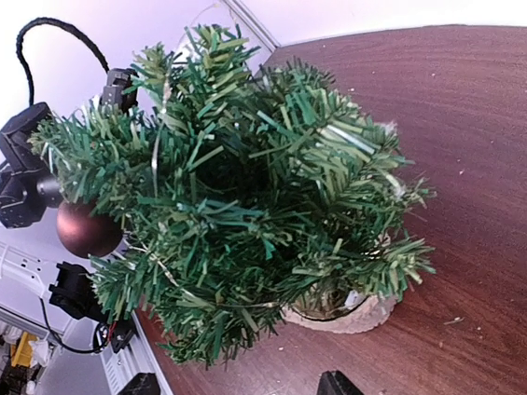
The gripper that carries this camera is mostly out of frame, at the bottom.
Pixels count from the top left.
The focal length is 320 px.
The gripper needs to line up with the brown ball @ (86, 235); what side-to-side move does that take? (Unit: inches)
3.7 in left
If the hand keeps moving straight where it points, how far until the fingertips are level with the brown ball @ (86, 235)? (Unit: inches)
4.0 in
